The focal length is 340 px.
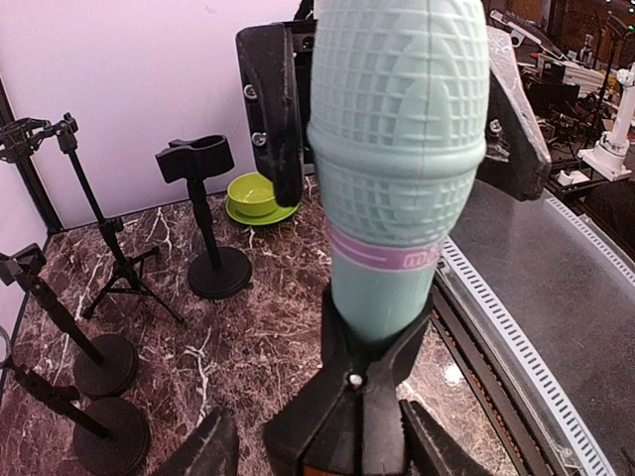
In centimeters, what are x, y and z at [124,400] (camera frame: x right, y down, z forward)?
(-24.2, 21.0, 36.7)

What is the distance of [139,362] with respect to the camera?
1.400ft

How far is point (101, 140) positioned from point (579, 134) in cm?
400.3

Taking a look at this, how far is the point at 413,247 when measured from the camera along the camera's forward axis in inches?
3.52

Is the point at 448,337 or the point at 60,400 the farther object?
the point at 448,337

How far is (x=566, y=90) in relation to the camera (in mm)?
2753

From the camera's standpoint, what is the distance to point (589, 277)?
1.622ft

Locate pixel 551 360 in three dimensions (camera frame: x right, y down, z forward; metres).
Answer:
(0.353, 0.176, 0.388)

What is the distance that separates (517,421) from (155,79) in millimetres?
858

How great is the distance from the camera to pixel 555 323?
43.3 centimetres

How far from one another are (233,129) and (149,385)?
0.555 metres

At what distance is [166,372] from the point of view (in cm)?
41.8

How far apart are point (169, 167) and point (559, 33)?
21.059ft

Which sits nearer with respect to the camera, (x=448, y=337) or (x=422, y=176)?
(x=422, y=176)

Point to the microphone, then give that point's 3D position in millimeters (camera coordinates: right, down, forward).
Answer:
(397, 169), at (20, -16, 74)

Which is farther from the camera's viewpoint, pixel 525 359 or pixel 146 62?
pixel 146 62

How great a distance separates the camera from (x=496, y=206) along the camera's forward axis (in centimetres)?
66.5

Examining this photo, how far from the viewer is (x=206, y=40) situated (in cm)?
58.6
